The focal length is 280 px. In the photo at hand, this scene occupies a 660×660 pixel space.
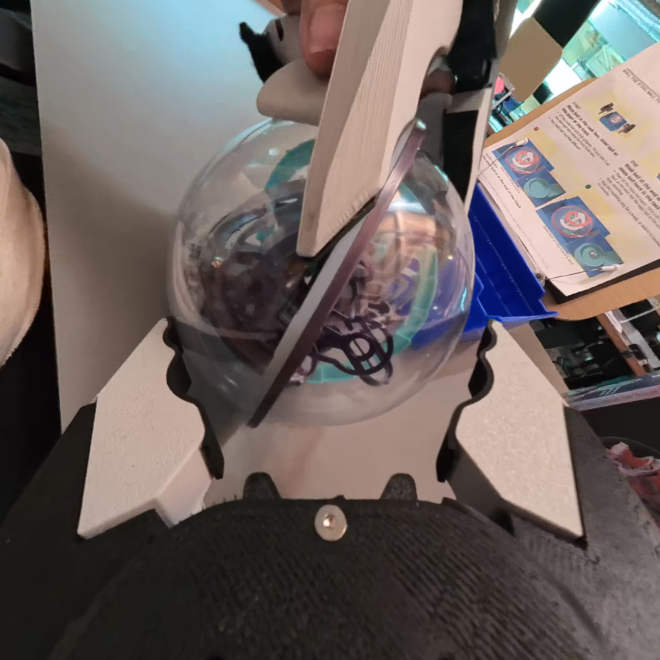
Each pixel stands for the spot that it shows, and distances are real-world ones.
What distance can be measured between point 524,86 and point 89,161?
2.197m

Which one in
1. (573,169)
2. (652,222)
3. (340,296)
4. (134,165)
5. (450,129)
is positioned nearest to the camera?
(340,296)

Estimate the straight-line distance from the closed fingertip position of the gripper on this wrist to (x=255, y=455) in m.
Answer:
0.112

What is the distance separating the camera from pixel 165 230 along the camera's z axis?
8.48 inches

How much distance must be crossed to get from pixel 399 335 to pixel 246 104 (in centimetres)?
41.3

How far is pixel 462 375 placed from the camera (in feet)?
1.212

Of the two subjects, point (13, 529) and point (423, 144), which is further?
point (423, 144)

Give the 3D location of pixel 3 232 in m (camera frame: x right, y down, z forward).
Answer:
(-0.217, -0.065, 0.184)

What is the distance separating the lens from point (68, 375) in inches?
5.79

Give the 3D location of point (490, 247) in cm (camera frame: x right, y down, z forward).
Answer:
(25.5, -13.1, 43.9)

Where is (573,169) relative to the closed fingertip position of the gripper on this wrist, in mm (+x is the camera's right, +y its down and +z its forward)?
(367, -227, 265)

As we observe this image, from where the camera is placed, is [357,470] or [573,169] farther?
[573,169]

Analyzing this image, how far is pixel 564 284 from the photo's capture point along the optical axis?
0.389m

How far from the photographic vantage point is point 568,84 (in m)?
4.134

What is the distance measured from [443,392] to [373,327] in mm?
277

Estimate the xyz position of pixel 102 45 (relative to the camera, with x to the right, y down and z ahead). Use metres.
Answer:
(-0.214, -0.269, 0.262)

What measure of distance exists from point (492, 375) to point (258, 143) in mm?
118

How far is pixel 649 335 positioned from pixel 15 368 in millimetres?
3815

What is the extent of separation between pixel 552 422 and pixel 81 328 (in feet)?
0.722

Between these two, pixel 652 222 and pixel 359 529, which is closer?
pixel 359 529

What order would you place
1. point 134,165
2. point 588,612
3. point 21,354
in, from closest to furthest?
point 588,612 → point 21,354 → point 134,165

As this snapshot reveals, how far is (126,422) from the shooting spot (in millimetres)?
72

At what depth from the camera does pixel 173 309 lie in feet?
0.378

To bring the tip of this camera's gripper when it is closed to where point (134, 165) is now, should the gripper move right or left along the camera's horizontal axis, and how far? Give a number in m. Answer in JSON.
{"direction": "left", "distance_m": 0.159}

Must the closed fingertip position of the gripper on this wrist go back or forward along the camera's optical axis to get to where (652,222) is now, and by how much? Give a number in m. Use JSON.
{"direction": "forward", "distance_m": 0.219}

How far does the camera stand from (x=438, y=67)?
128 mm

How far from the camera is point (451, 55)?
0.122 metres
